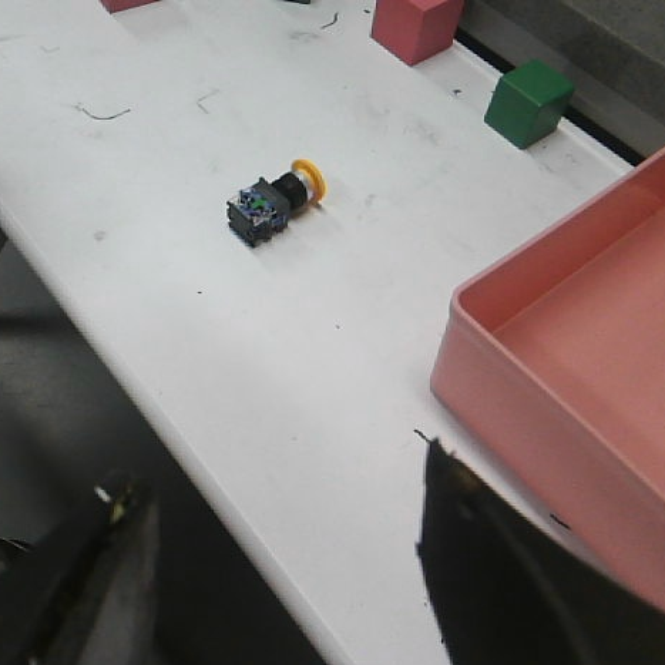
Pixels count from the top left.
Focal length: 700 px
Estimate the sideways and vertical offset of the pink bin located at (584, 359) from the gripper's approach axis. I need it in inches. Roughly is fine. Aligning the claw with the pink bin located at (584, 359) in the gripper frame takes 9 in to the right and 5 in down.
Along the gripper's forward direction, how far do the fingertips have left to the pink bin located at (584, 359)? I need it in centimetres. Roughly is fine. Projected onto the approach axis, the distance from the fingertips to the pink bin located at (584, 359) comes to 37 cm.
